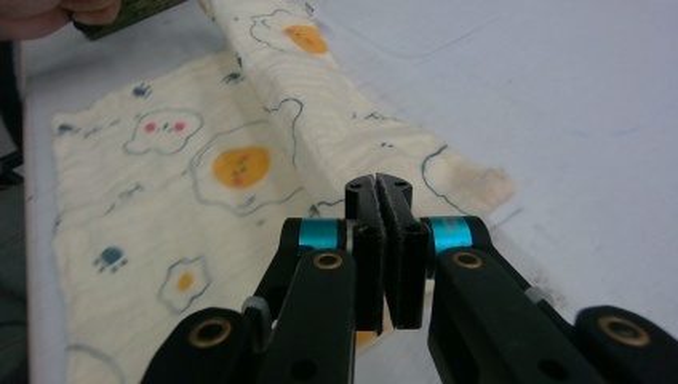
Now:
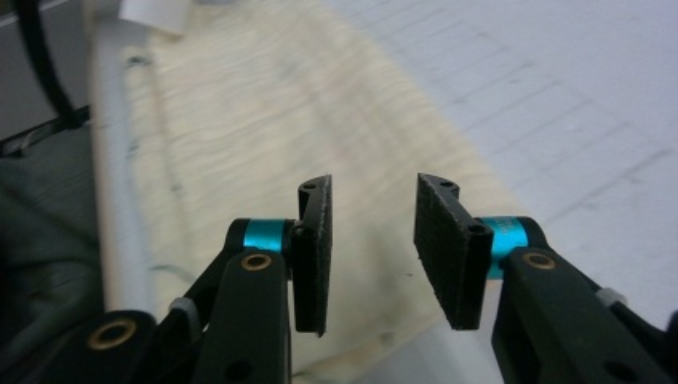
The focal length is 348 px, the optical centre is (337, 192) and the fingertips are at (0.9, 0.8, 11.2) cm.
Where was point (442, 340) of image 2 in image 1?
out of view
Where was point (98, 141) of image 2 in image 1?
[27, 213]
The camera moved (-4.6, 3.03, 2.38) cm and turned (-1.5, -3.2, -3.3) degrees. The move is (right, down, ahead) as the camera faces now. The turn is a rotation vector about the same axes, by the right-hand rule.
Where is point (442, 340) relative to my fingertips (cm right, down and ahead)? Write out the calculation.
Same point in image 1: out of view, so can't triangulate
Depth ≈ 12.3 cm
Right of the camera = (x − centre x) × depth / focal length = (442 − 337) × 12.3 / 348 = 3.7 cm
Down from the camera = (y − centre y) × depth / focal length = (340 − 192) × 12.3 / 348 = 5.2 cm
From the fingertips = (right, down, depth) − fingertips = (3.7, 5.2, 12.3) − (0.9, 0.8, 11.2) = (2.8, 4.4, 1.1) cm
Between the fingers? no
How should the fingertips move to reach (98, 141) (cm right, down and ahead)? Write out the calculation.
Same point in image 1: (27, 213)
Lens distortion: small
Corrected for the turn = (27, 213) rotated by (1.5, 3.2, 3.3) degrees = (60, 187)
Disparity in y = 187 − 141 = 46 px
Pixels from centre = 187 − 192 = -5 px
Depth = (focal length × move down − pixels from centre × move ahead) / disparity = (348 × 3.03 − (-5) × 2.38) / 46 = (1054.44 − (-11.9)) / 46 = 1066.34 / 46 = 23.2 cm
Right of the camera ≈ -16.1 cm
Down from the camera ≈ -3.4 cm
From the fingertips = (right, down, depth) − fingertips = (-16.1, -3.4, 23.2) − (0.9, 0.8, 11.2) = (-17.0, -4.2, 12.0) cm
Between the fingers? no
